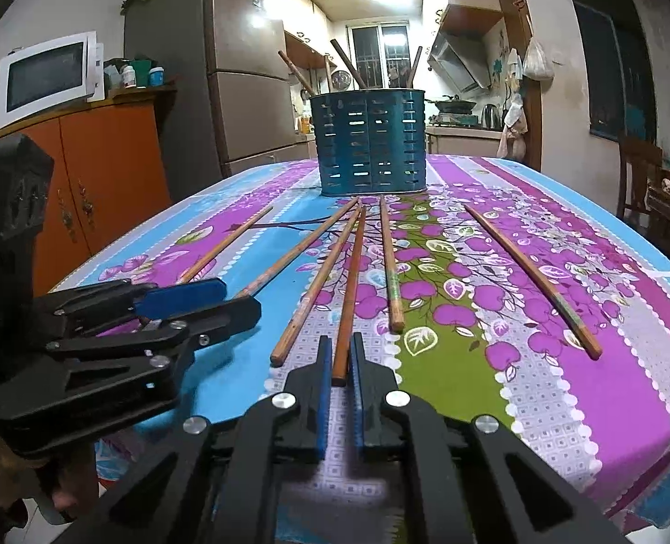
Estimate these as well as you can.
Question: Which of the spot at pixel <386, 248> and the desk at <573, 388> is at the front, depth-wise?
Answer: The desk at <573, 388>

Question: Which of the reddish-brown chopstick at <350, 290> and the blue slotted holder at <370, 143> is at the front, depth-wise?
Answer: The reddish-brown chopstick

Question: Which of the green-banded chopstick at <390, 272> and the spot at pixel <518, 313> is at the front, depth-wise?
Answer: The spot at pixel <518, 313>

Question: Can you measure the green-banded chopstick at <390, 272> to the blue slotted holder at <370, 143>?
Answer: 21.9 cm

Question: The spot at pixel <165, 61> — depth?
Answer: 75.6 cm

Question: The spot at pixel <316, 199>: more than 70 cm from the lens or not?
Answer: No

